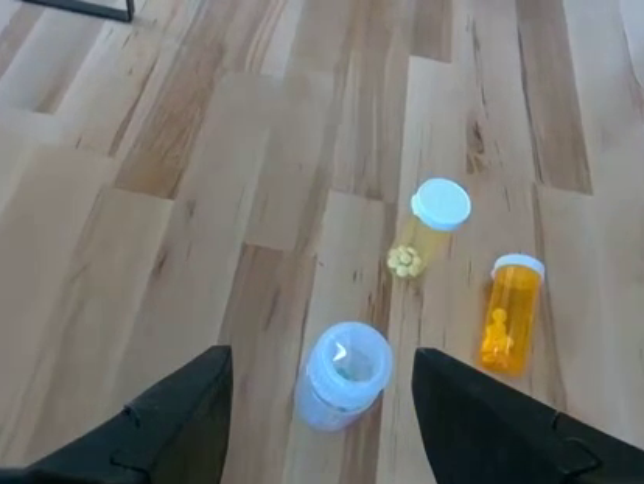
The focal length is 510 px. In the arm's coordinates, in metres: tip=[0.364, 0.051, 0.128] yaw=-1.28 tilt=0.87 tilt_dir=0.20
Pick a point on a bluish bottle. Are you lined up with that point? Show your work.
Bluish bottle: at (341, 375)
Where the gripper would land if lowered vertically: (278, 477)
Error right in the picture ≈ 0.021 m
Error up in the picture ≈ 0.030 m
Picture right, in the arm's axes = (cos(yaw), sin(yaw)) = (cos(-1.28), sin(-1.28)) = (0.287, -0.958)
Picture up, in the arm's axes = (-sin(yaw), cos(yaw)) = (0.958, 0.287)
Move = error right × picture right + error up × picture up = 0.021 × (0.287, -0.958) + 0.030 × (0.958, 0.287) = (0.035, -0.012) m
Goal = tip + move = (0.364, 0.051) + (0.035, -0.012) = (0.399, 0.039) m
Length of the move = √(0.035² + (-0.012)²) = 0.037 m
Lined up (within 0.02 m)? 0.037 ≥ 0.02, so no
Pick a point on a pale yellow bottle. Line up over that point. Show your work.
Pale yellow bottle: at (427, 226)
Where the gripper would land if lowered vertically: (278, 477)
Error right in the picture ≈ 0.066 m
Error up in the picture ≈ 0.106 m
Picture right, in the arm's axes = (cos(yaw), sin(yaw)) = (cos(-1.28), sin(-1.28)) = (0.287, -0.958)
Picture up, in the arm's axes = (-sin(yaw), cos(yaw)) = (0.958, 0.287)
Move = error right × picture right + error up × picture up = 0.066 × (0.287, -0.958) + 0.106 × (0.958, 0.287) = (0.120, -0.033) m
Goal = tip + move = (0.364, 0.051) + (0.120, -0.033) = (0.484, 0.018) m
Length of the move = √(0.120² + (-0.033)²) = 0.124 m
Lined up before moving (within 0.02 m)? 0.124 ≥ 0.02, so no
